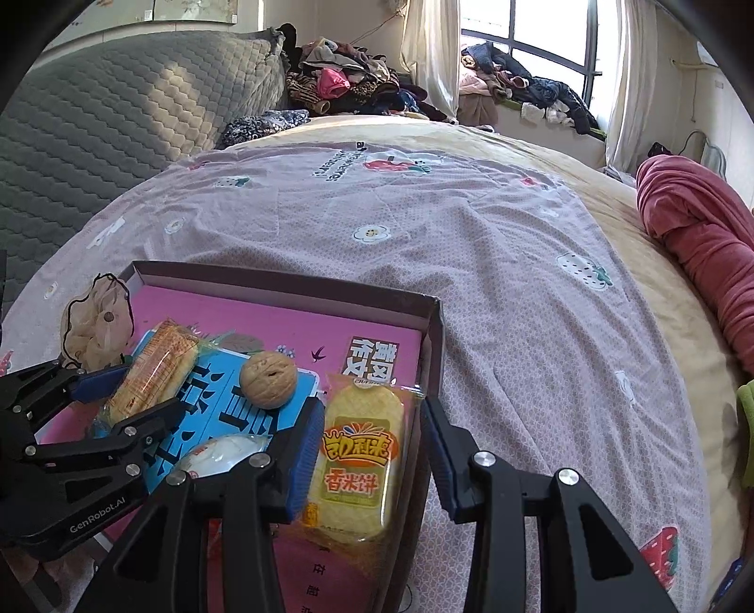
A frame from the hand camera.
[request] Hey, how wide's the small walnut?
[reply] 3.2 cm
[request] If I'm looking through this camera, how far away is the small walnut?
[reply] 14.7 cm
